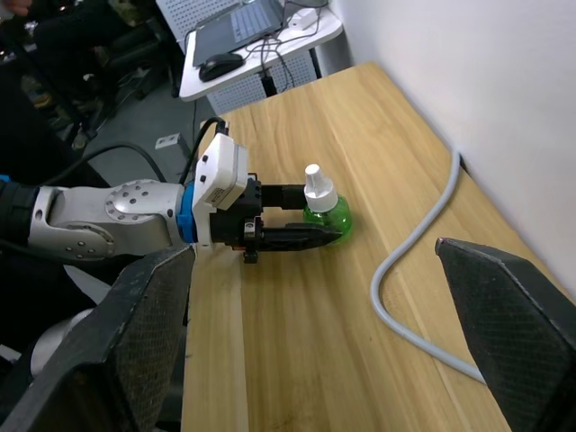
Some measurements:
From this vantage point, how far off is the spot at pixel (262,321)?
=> Looks like 298 mm.
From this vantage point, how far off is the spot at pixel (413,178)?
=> Looks like 355 mm.
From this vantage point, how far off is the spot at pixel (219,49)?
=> Looks like 841 mm.
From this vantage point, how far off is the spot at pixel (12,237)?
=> Looks like 283 mm.
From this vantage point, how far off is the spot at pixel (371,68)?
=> Looks like 551 mm.
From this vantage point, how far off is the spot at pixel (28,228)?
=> Looks like 282 mm.
